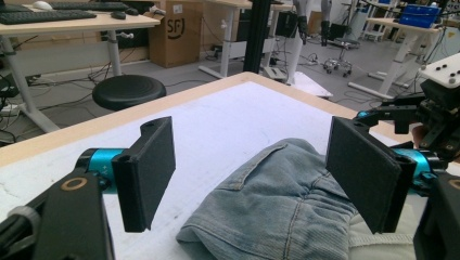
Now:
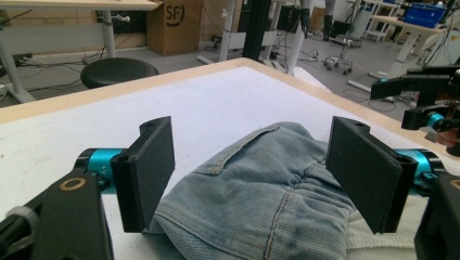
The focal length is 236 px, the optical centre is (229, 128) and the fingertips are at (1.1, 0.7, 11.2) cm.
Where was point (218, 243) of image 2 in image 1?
[246, 247]
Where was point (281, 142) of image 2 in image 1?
[290, 159]
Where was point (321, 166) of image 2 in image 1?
[325, 178]
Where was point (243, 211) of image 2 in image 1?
[264, 220]
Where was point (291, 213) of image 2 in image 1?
[303, 220]
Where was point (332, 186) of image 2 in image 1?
[335, 196]
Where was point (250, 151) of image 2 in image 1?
[264, 168]
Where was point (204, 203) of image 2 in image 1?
[230, 214]
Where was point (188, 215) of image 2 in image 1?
[217, 225]
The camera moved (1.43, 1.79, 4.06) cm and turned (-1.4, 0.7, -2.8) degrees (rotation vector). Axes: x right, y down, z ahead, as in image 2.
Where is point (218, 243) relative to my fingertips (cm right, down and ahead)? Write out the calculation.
In image 1: (246, 247)
Lens distortion: small
With the camera's turn undone = (246, 247) rotated by (1.4, -0.7, 2.8) degrees = (237, 240)
Disparity in x = 237 - 218 = 19 px
Pixels from centre = 237 - 229 = 8 px
Depth = (focal length * move right - pixels from centre * move ahead) / disparity = (236 * 1.43 - 8 * 4.06) / 19 = (337.48 - 32.48) / 19 = 305 / 19 = 16.1 cm
Right of the camera = (x - centre x) * depth / focal length = (218 - 229) * 16.1 / 236 = -0.8 cm
Down from the camera = (y - centre y) * depth / focal length = (243 - 128) * 16.1 / 236 = 7.8 cm
Offset = (right, down, depth) - fingertips = (-0.8, 7.8, 16.1) - (1.1, 0.7, 11.2) = (-1.9, 7.1, 4.9) cm
Is that point where the fingertips would close? no
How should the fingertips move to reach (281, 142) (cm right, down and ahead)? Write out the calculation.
In image 1: (290, 159)
Lens distortion: small
With the camera's turn undone = (290, 159) rotated by (1.4, -0.7, 2.8) degrees = (285, 156)
Disparity in y = 156 - 142 = 14 px
Pixels from centre = 156 - 128 = 28 px
Depth = (focal length * move down - pixels from centre * move ahead) / disparity = (236 * 1.79 - 28 * 4.06) / 14 = (422.44 - 113.68) / 14 = 308.76 / 14 = 22.1 cm
Right of the camera = (x - centre x) * depth / focal length = (281 - 229) * 22.1 / 236 = 4.9 cm
Down from the camera = (y - centre y) * depth / focal length = (142 - 128) * 22.1 / 236 = 1.3 cm
Offset = (right, down, depth) - fingertips = (4.9, 1.3, 22.1) - (1.1, 0.7, 11.2) = (3.8, 0.6, 10.9) cm
Is that point where the fingertips would close? no
